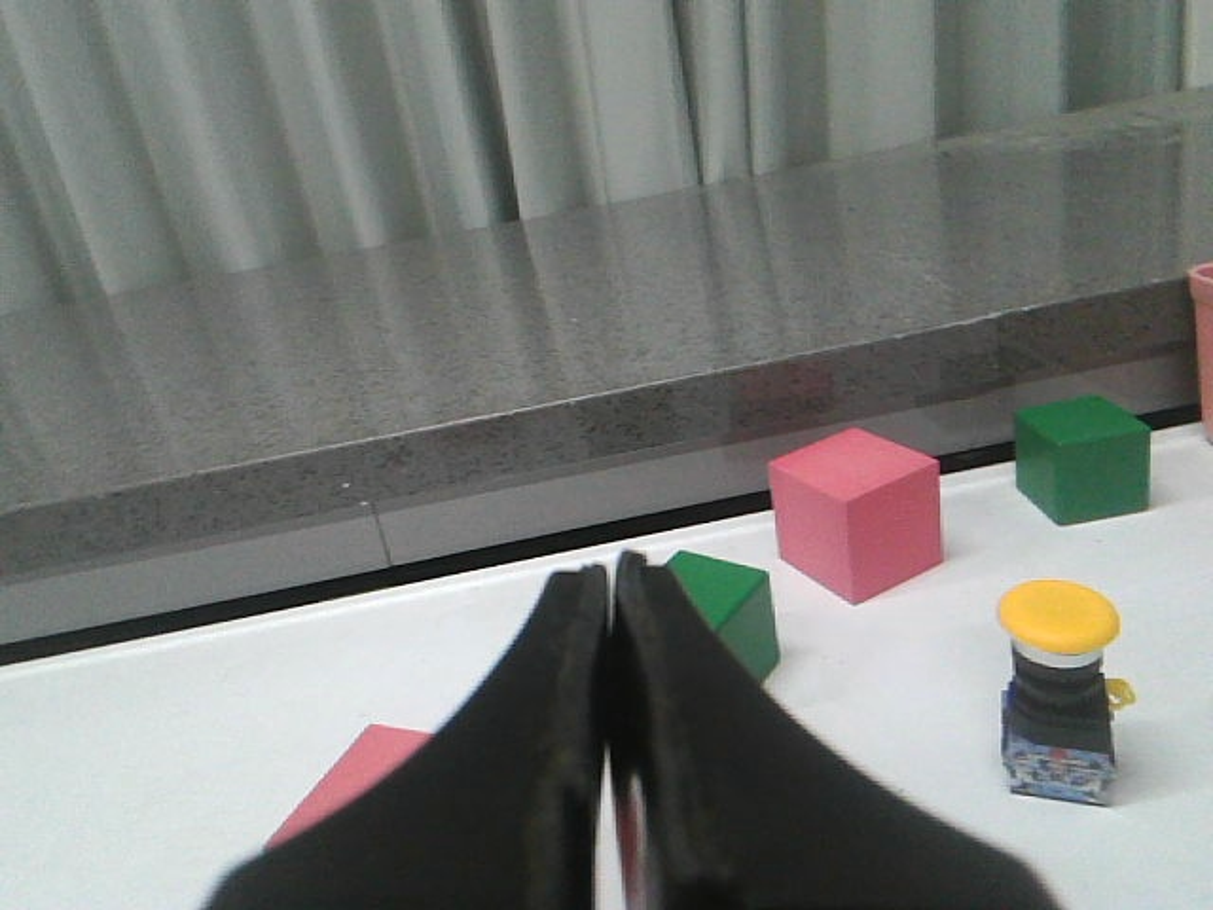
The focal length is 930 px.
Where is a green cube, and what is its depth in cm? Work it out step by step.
Pixel: (1081, 446)
Opposite edges: (1080, 397), (1085, 520)
Size in pixels = sqrt((1085 - 1080)**2 + (520 - 397)**2) = 123 px
Physical size ~ 6.8 cm
Depth = focal length * physical size / size in pixels = 930 * 6.8 / 123 = 51.4 cm
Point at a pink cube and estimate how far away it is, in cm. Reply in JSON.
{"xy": [853, 493], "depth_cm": 45.0}
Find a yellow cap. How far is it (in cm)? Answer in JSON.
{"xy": [1058, 617], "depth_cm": 32.2}
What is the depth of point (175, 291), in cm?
104.8
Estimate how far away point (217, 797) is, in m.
0.417
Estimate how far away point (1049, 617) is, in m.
0.324
